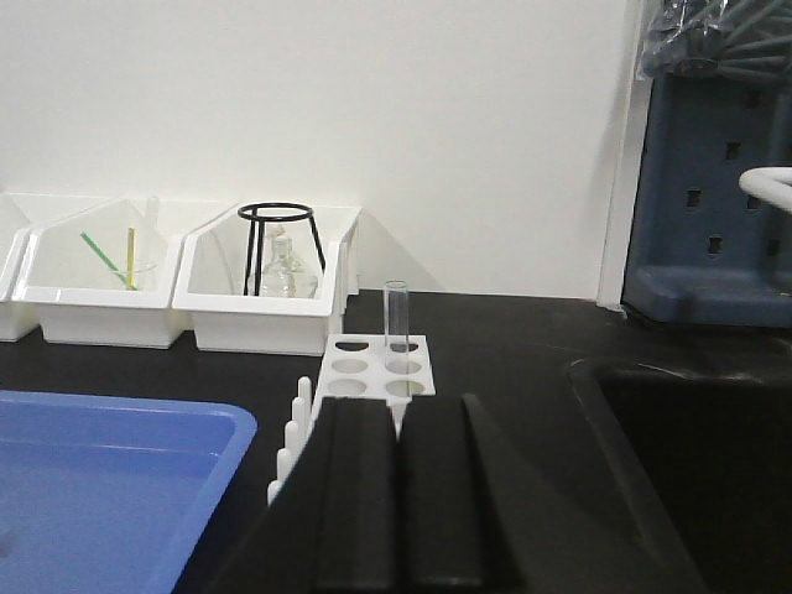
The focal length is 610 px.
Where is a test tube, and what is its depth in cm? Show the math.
Position in the image: (394, 296)
Endpoints: (395, 281), (397, 372)
Span in pixels = √((397 - 395)² + (372 - 281)²) = 91 px
True span ≈ 5.8 cm
Distance from the camera = focal length × true span / span in pixels = 610 × 5.8 / 91 = 38.9 cm
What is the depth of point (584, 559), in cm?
6.8
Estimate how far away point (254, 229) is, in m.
0.630
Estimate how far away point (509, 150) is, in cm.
75.2
